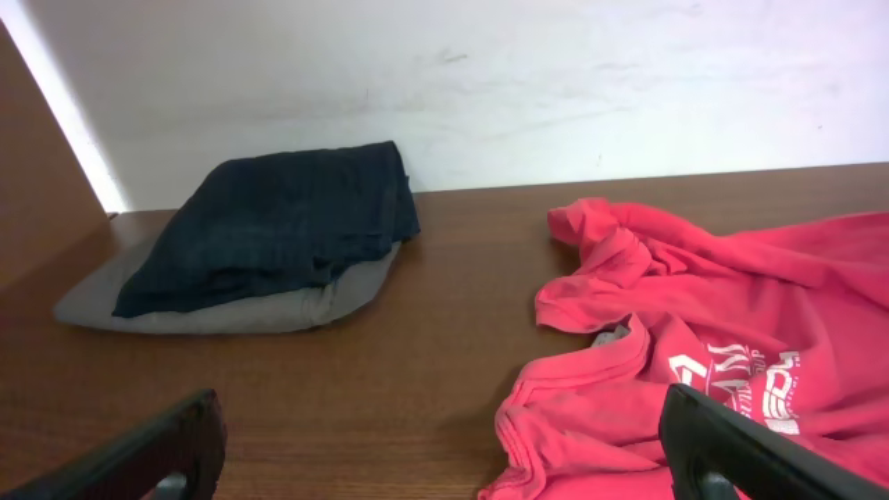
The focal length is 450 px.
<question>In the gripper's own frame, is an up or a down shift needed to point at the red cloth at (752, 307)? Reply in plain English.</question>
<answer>To aim directly at the red cloth at (752, 307), the end effector must shift, in its own frame, down.</answer>
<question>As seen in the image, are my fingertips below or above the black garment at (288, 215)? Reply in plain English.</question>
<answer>In the image, the fingertips are below the black garment at (288, 215).</answer>
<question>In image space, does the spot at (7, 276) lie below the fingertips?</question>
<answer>No.</answer>
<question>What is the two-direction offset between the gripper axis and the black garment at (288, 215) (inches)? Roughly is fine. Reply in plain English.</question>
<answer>It's 6 in left and 4 in down in the gripper's frame.</answer>
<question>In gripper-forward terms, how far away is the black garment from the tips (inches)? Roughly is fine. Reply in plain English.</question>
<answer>Looks like 14 in.</answer>
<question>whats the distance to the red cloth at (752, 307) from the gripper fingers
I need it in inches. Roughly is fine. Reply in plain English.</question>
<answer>Distance is 14 in.</answer>
